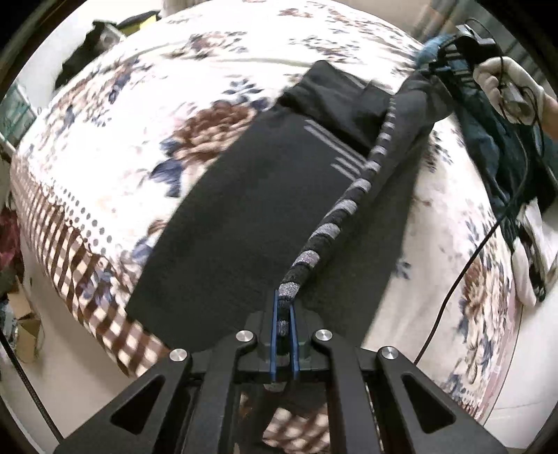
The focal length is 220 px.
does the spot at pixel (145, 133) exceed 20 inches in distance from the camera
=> No.
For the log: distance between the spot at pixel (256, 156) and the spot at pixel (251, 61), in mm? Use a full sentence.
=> The Euclidean distance from the spot at pixel (256, 156) to the spot at pixel (251, 61) measures 300 millimeters.
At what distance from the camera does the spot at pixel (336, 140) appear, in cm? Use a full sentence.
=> The spot at pixel (336, 140) has a depth from the camera of 29.9 centimeters.
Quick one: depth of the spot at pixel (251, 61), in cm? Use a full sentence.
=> Along the camera's viewing axis, the spot at pixel (251, 61) is 35.8 centimeters out.
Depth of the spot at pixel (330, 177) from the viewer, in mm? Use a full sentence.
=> Looking through the camera, the spot at pixel (330, 177) is about 276 millimeters away.
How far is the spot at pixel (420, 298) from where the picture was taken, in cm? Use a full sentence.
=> In camera coordinates, the spot at pixel (420, 298) has a depth of 25.7 centimeters.
